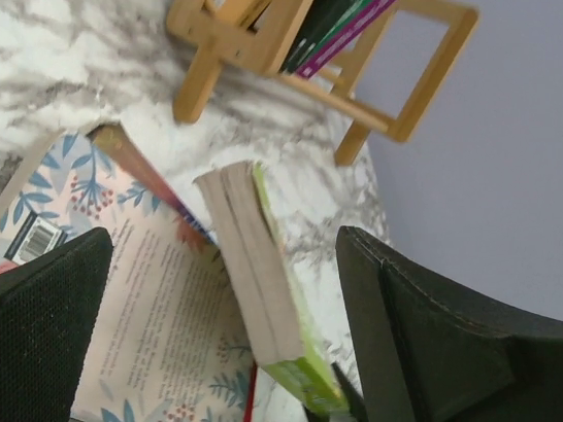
Give me the fingertip distance to the lime-green book at pixel (280, 329).
88 millimeters
From the camera, how far is the floral book at pixel (168, 367)?
259 millimeters
how much left or right till im lined up with the floral book at pixel (168, 367)
left 37 millimeters
